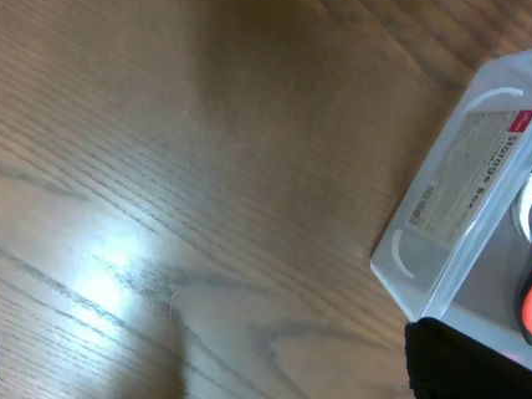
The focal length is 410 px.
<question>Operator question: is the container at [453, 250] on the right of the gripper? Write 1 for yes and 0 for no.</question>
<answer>1</answer>
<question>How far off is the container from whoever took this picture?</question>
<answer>roughly 19.5 cm</answer>
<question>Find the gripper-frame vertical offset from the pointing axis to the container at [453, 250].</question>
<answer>down 3.7 cm</answer>
